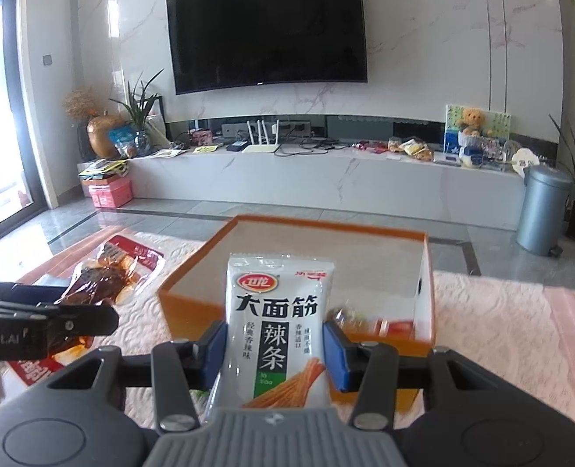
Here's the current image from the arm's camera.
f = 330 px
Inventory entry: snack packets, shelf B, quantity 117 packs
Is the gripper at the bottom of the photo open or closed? It is partly open, with its two fingers apart on either side of a packet.
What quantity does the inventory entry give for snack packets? The entry gives a quantity of 117 packs.
Kindly provide the distance between the point located at 105,279 and pixel 248,111. I need it in m. Round it. Digits only. 1.9
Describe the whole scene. The view is of a living room, with an open cardboard box and a snack packet on a table with a pale patterned surface. Behind the table is a long, low cabinet with various small items on top and a large black screen above it. Black gripper parts show at the bottom and left edges.
Tell me if pixel 248,111 is beyond 4m from the camera. No.
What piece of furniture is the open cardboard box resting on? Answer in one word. Table
I need to know if the white spicy-strip packet located at 278,332 is closer than 0.065m to the camera. No.
Next: pixel 192,197 or the orange box located at 193,306, which is closer to the camera? orange box located at 193,306
